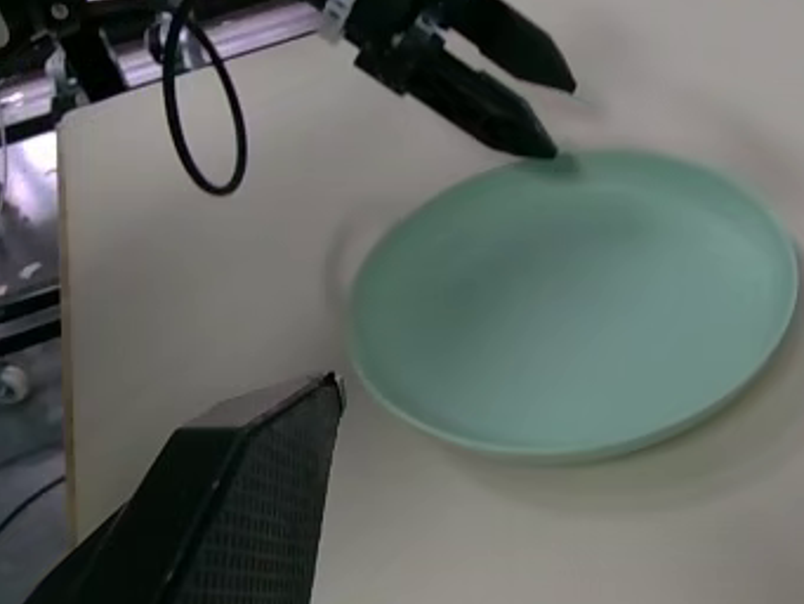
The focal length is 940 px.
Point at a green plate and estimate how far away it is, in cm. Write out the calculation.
Position in the image: (576, 300)
Endpoints: (350, 304), (795, 304)
Size in the image = 795 - 350 = 445 px
True size ≈ 18.3 cm
Distance from the camera = focal length * true size / size in the image = 940 * 18.3 / 445 = 38.7 cm
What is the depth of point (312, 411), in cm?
9.4
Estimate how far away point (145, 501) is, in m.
0.072
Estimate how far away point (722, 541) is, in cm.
30.7
